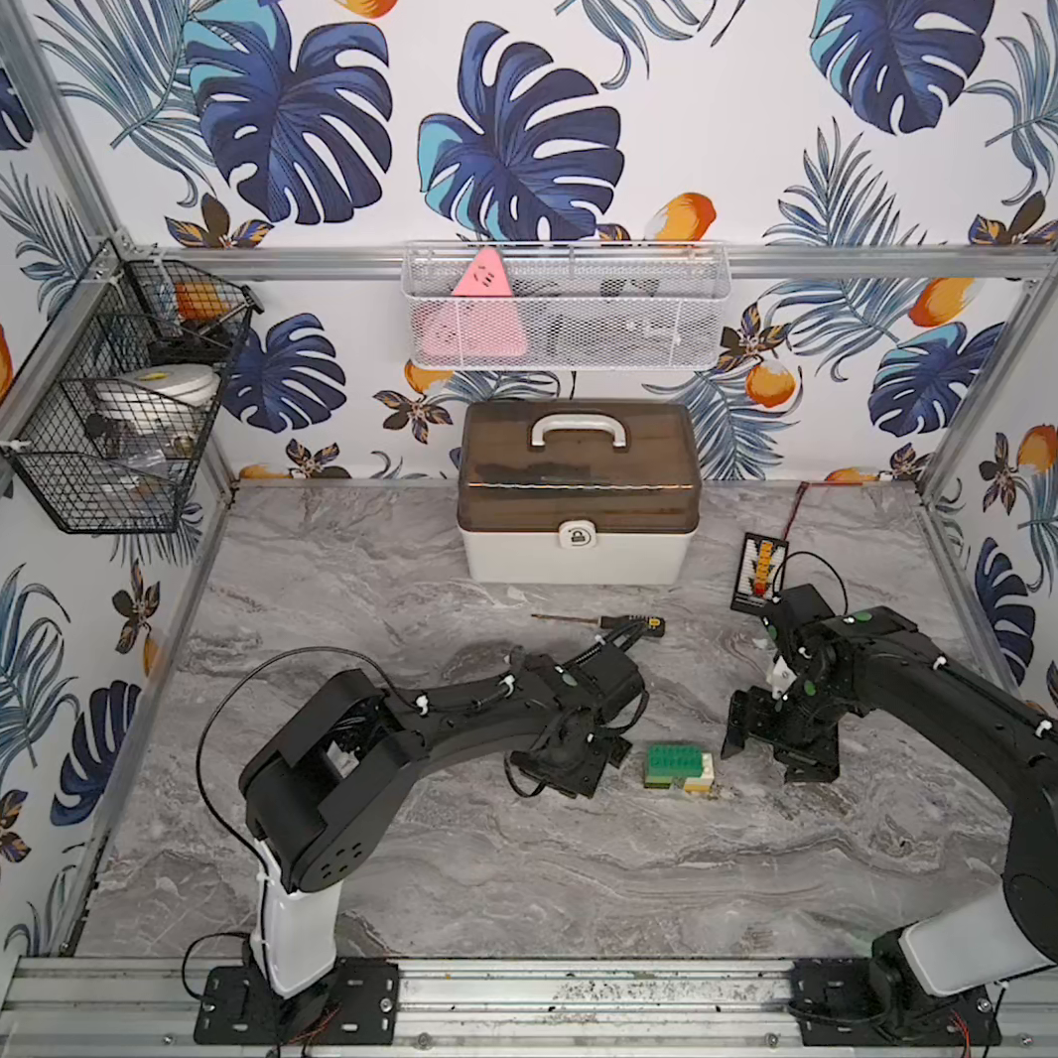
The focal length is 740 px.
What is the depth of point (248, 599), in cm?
108.9
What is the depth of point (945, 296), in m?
0.996
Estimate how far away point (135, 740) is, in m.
0.993
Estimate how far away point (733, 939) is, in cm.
80.6
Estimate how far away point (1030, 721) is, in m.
0.511
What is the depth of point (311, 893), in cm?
50.1
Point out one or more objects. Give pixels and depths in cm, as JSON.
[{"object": "pink triangle sign", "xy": [480, 311], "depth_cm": 94.6}, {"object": "white wire shelf basket", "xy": [573, 306], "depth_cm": 95.4}, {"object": "brown lid storage box", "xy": [549, 492], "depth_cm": 94.5}, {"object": "white object in basket", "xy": [175, 389], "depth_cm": 81.6}, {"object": "black wire basket", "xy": [110, 426], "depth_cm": 95.6}]
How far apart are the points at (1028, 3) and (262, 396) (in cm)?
104.9
